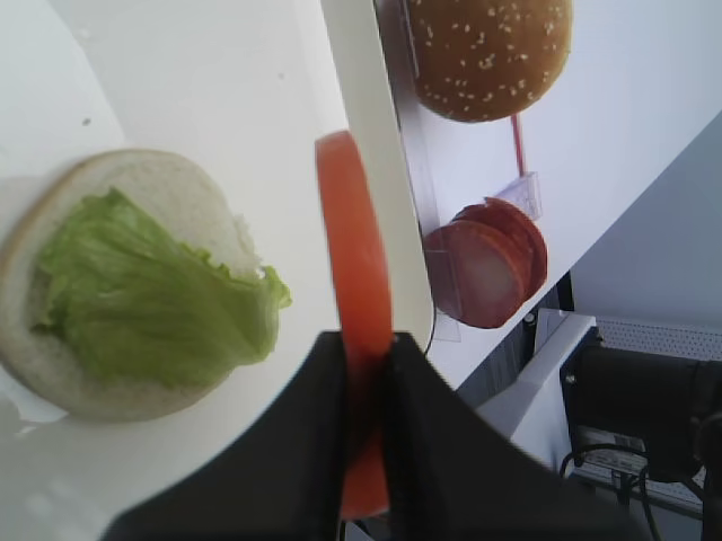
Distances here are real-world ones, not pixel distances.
Euclidean distance the point at (241, 99) to the point at (426, 211): 11 cm
depth order the point at (426, 211) vs the point at (134, 292) - farther: the point at (426, 211)
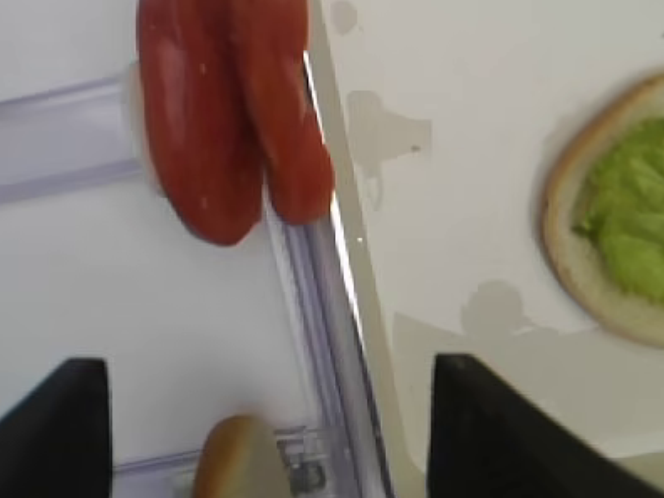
Euclidean distance the point at (363, 210) to the point at (356, 37): 6 cm
depth order the point at (356, 37) vs the point at (225, 54) - farther: the point at (356, 37)
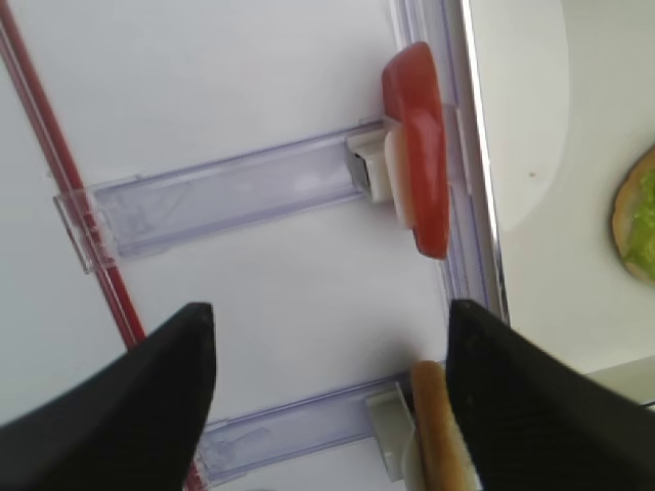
Euclidean distance the point at (90, 116) to the point at (238, 412): 17 cm
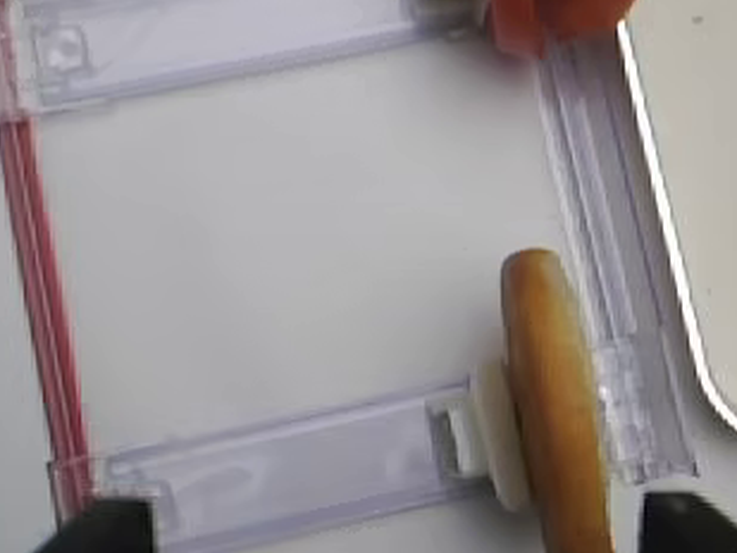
Euclidean distance the point at (51, 113) to the point at (535, 470): 18 cm
